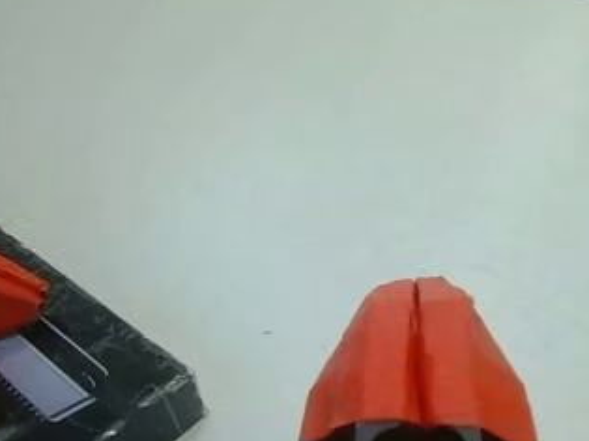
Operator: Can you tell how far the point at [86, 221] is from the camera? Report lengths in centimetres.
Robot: 28.2 centimetres.
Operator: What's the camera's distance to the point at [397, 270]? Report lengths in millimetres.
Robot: 245 millimetres.
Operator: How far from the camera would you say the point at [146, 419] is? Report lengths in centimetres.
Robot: 17.4 centimetres.
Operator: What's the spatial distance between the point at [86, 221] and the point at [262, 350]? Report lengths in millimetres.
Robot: 114 millimetres.
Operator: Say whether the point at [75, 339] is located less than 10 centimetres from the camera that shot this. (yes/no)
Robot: No.
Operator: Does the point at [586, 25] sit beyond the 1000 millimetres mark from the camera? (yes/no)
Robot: No.
